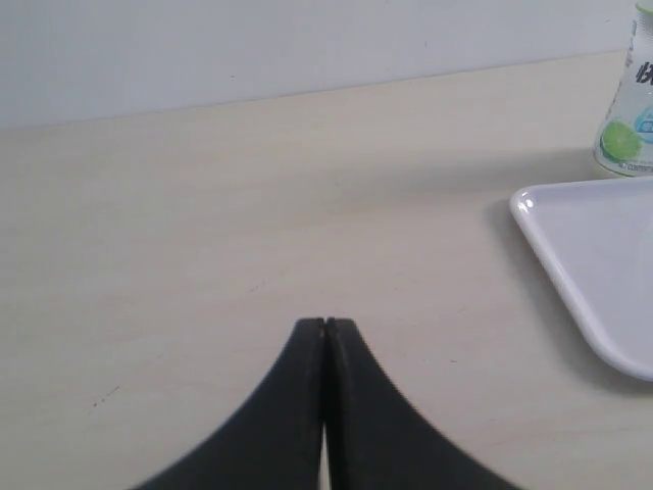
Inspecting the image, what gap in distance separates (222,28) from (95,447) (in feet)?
1.520

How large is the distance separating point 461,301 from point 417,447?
29.0 centimetres

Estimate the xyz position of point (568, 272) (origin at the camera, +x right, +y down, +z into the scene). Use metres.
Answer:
(0.174, 0.035, 0.361)

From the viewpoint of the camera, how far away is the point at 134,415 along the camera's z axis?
11.66 inches

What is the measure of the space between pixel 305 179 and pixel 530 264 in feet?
0.716

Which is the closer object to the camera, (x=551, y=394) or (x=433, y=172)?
(x=551, y=394)

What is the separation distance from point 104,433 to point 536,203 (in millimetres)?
360

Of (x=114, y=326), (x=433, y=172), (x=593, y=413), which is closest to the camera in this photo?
(x=593, y=413)

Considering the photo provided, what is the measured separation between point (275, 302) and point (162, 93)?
0.379 metres

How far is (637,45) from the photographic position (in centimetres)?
40.3

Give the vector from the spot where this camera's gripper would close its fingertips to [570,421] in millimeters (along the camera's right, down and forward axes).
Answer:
(131, 75, 153)

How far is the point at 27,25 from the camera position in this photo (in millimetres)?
550

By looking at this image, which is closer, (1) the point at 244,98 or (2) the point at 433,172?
(2) the point at 433,172

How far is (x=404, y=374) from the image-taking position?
0.997ft

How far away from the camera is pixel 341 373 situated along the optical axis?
90 mm

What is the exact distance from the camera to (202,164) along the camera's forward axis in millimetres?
525

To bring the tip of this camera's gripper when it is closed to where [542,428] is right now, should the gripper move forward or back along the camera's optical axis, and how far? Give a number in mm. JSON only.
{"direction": "forward", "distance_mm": 152}

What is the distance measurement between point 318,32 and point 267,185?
234 millimetres

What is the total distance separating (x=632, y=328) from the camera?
0.318 meters

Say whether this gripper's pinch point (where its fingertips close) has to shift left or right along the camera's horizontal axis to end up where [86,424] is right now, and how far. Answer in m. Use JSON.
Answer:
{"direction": "left", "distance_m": 0.140}

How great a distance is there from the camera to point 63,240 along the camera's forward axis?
43.9cm

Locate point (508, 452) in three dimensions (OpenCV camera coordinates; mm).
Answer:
(95, 119, 262)

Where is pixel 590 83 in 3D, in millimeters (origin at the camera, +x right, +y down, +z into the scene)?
(317, -166, 606)

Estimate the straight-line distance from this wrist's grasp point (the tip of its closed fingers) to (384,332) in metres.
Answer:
0.217

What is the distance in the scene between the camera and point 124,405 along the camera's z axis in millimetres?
302

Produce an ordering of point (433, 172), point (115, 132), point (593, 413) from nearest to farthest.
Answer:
point (593, 413) → point (433, 172) → point (115, 132)

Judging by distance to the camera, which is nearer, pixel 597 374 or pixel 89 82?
pixel 597 374
